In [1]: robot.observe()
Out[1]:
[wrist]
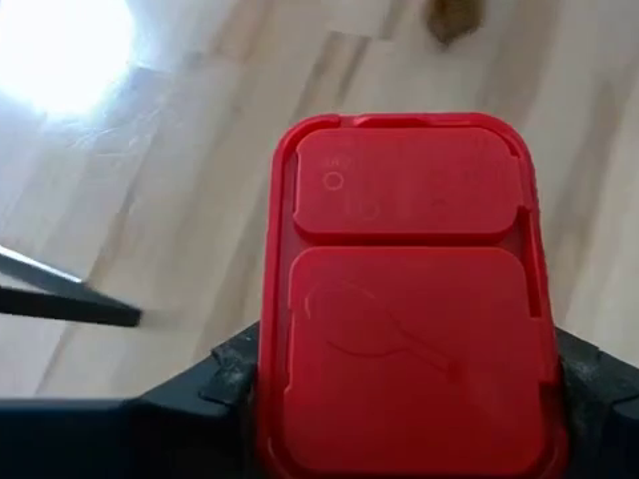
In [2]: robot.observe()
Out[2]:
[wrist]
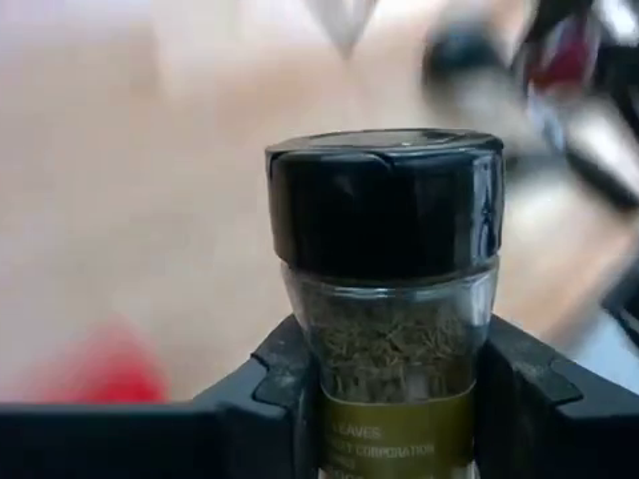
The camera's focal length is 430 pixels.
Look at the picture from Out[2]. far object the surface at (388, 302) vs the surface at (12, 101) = The surface at (12, 101)
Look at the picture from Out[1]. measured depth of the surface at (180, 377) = 69mm
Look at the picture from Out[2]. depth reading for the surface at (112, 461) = 37mm
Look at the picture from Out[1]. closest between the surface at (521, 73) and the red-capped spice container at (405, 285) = The red-capped spice container at (405, 285)
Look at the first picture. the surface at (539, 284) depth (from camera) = 72mm
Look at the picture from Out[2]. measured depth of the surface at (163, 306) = 294mm
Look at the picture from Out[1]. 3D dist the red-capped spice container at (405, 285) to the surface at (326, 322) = 14mm
